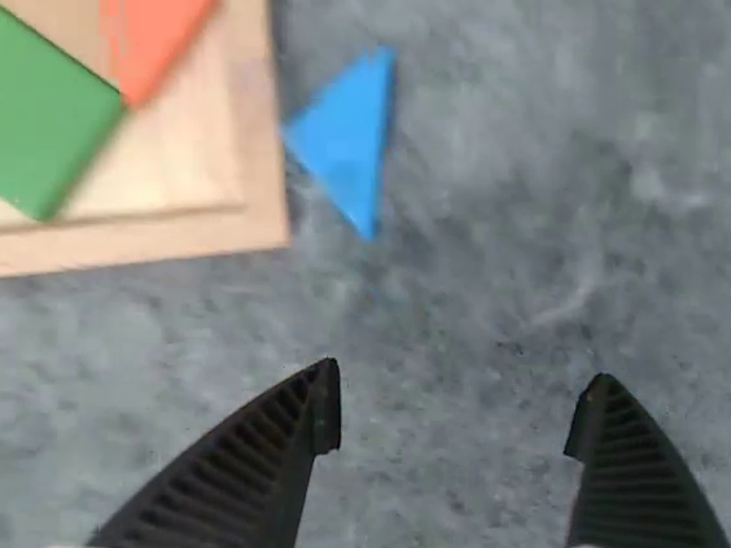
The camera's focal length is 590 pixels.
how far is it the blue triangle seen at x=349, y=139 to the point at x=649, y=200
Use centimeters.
8.1 cm
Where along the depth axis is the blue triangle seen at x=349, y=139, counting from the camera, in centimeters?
14.2 cm
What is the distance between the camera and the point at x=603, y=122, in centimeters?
15.2 cm
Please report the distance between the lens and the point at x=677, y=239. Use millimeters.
158 mm
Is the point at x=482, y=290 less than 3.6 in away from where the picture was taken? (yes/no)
No
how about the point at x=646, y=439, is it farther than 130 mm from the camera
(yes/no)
No
